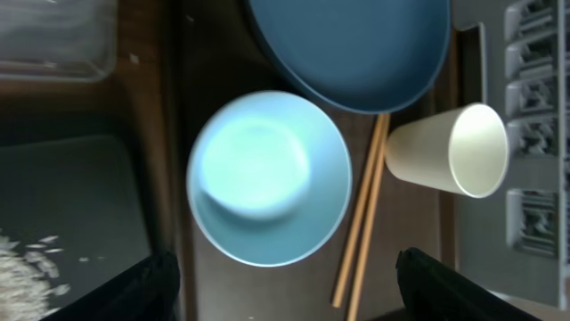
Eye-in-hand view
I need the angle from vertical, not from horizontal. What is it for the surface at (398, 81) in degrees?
32

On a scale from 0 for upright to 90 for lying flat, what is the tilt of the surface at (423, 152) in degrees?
12

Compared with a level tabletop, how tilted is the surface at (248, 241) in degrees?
66

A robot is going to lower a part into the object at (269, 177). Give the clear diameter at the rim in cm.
11.3

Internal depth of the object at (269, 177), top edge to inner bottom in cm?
4.4

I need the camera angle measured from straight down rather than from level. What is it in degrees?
24

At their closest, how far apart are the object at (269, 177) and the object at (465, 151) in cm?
6.6

